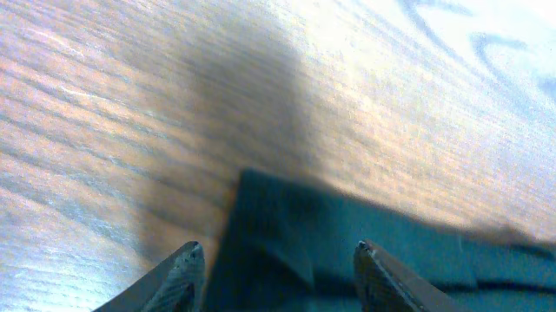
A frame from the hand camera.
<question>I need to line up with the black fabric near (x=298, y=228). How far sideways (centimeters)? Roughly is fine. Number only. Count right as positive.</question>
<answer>1</answer>
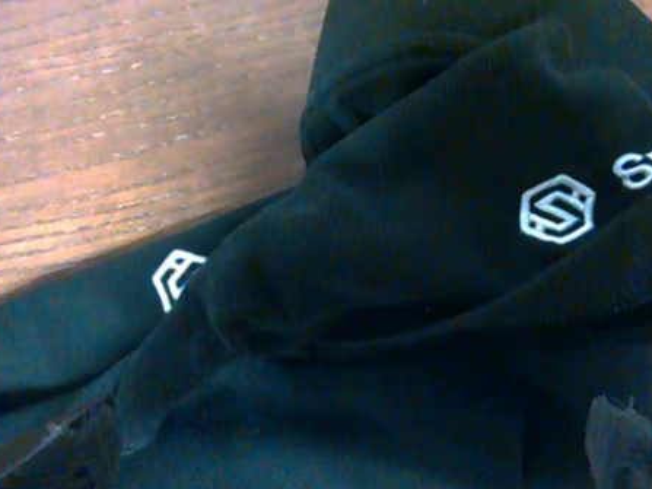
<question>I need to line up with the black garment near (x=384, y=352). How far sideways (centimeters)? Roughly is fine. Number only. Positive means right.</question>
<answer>1</answer>
